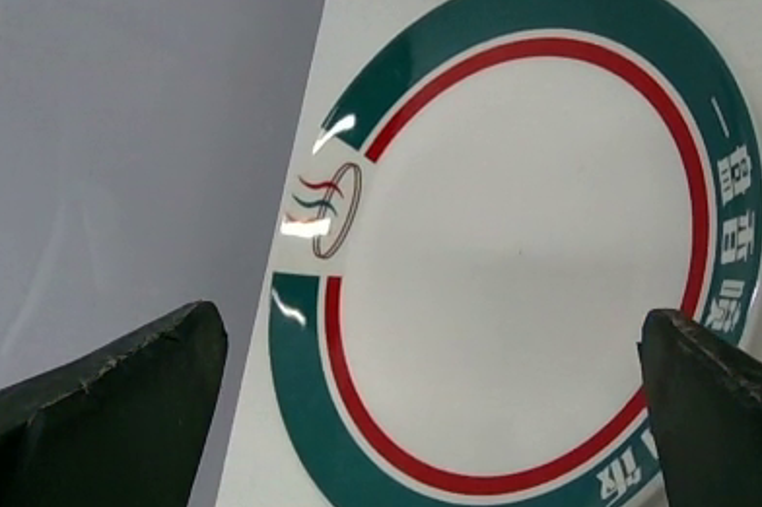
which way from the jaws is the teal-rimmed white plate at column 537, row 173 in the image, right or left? right
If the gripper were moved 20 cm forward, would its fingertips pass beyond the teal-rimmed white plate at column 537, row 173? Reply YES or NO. YES
